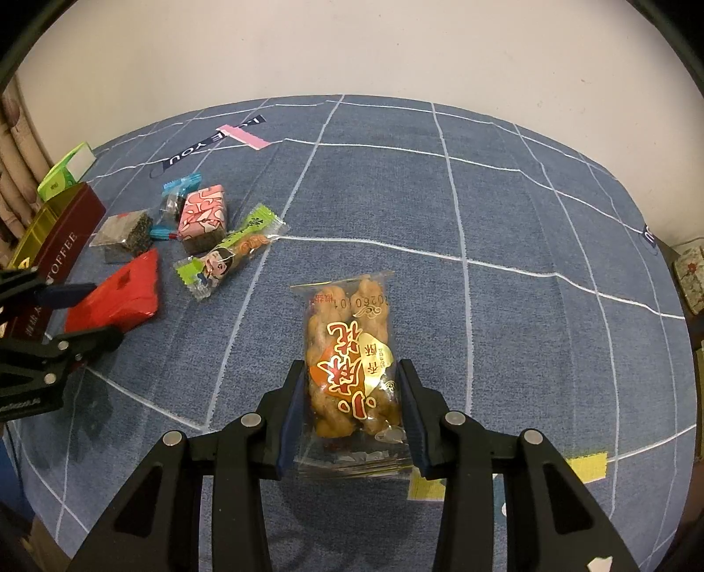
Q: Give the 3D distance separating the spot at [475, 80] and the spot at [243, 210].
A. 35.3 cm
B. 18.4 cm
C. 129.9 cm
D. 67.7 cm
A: A. 35.3 cm
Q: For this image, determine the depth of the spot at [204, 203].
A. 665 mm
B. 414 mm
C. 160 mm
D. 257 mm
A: C. 160 mm
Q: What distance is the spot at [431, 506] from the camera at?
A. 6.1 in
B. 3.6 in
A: B. 3.6 in
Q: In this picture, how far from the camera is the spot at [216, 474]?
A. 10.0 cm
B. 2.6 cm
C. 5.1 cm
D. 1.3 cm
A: C. 5.1 cm
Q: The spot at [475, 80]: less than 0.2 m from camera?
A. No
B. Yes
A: A. No
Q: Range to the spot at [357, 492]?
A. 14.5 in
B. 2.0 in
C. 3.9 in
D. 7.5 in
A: C. 3.9 in
